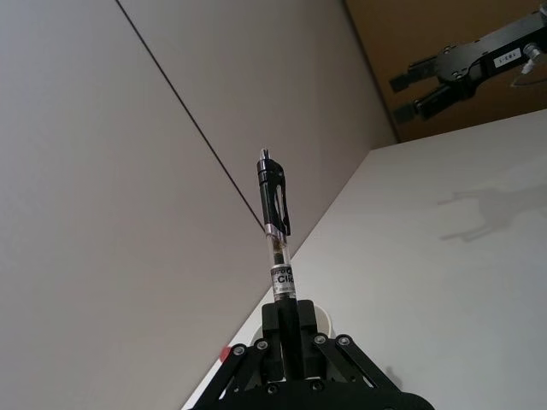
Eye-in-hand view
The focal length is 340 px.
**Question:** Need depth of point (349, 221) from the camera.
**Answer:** 61.3 centimeters from the camera.

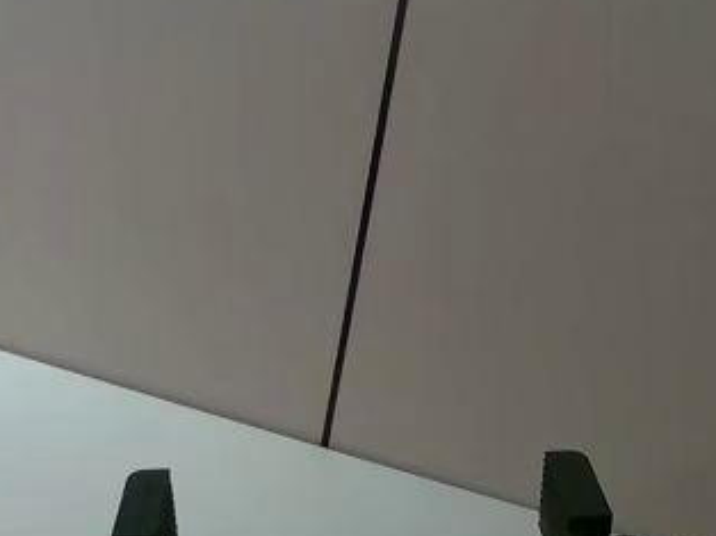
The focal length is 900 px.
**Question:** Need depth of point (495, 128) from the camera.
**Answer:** 41.1 centimeters from the camera.

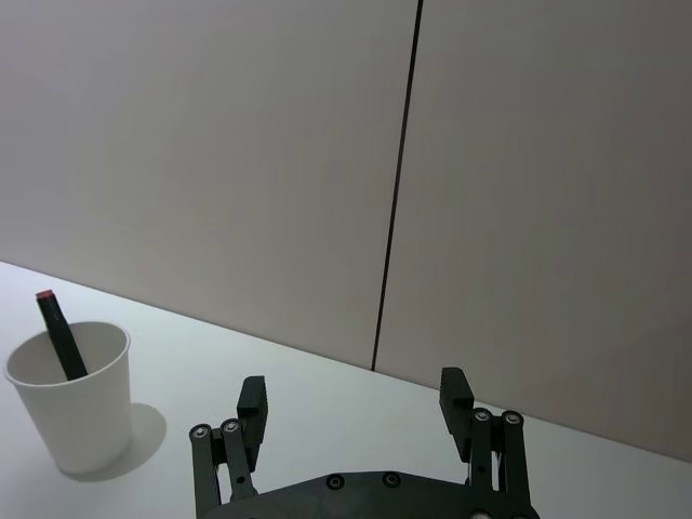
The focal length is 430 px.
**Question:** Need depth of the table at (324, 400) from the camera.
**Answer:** 50.0 centimeters from the camera.

